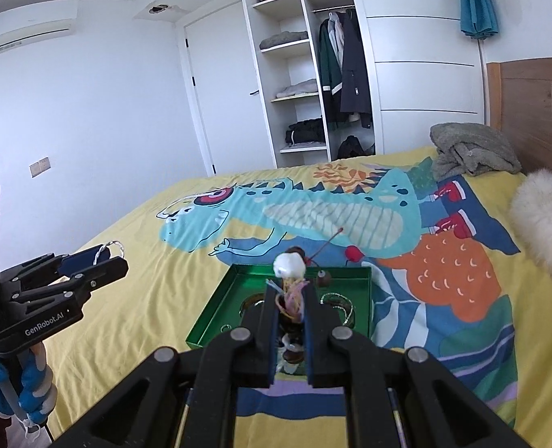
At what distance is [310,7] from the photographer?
120.1cm

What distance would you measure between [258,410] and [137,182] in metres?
2.147

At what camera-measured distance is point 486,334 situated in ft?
0.763

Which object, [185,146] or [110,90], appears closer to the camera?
[110,90]

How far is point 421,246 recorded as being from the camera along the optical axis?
484mm

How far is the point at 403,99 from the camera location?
3.857ft

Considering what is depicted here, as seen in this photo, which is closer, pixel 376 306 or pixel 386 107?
pixel 376 306

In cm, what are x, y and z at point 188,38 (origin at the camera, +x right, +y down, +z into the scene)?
(-95.8, -193.7, 196.6)

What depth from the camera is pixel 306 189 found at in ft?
3.002

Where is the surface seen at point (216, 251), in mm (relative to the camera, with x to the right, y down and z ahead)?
(-160, 74, 656)

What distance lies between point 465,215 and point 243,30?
7.548ft

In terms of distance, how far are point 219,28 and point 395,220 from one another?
2396 millimetres

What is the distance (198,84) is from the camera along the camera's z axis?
222.4 centimetres

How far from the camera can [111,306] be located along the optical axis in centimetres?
52.3

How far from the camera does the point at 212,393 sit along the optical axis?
50 millimetres

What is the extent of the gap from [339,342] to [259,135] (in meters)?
2.373

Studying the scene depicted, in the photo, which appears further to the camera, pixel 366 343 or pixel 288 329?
pixel 288 329

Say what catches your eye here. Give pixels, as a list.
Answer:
- beaded bracelet (290,267)
